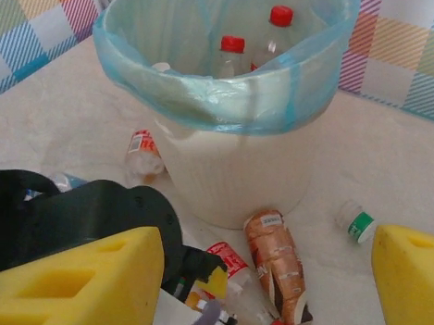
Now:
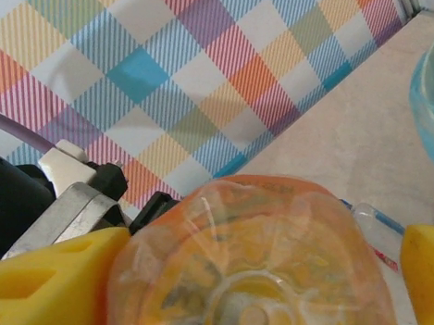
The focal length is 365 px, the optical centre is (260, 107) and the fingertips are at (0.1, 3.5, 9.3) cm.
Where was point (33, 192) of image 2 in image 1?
out of view
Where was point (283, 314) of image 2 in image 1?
out of view
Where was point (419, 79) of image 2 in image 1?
[102, 20]
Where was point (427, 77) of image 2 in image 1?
[108, 20]
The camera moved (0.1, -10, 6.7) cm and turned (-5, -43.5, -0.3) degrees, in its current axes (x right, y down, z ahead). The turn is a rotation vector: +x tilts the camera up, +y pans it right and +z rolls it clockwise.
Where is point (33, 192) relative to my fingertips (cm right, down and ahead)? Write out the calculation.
Same point in image 1: out of view, so can't triangulate
Estimated depth ≈ 23.7 cm
Right of the camera ≈ -14.9 cm
Down from the camera ≈ 5.5 cm
From the fingertips = (right, down, depth) − fingertips = (-14.9, 5.5, 23.7) − (0.1, 3.5, 9.3) = (-15.0, 2.0, 14.4) cm
Between the fingers? no
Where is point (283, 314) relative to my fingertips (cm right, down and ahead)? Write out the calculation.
Same point in image 1: out of view, so can't triangulate
Estimated depth ≈ 7.5 cm
Right of the camera = (x − centre x) × depth / focal length = (283 − 260) × 7.5 / 365 = 0.5 cm
Down from the camera = (y − centre y) × depth / focal length = (314 − 107) × 7.5 / 365 = 4.3 cm
From the fingertips = (right, down, depth) − fingertips = (0.5, 4.3, 7.5) − (0.1, 3.5, 9.3) = (0.4, 0.8, -1.8) cm
Between the fingers? yes
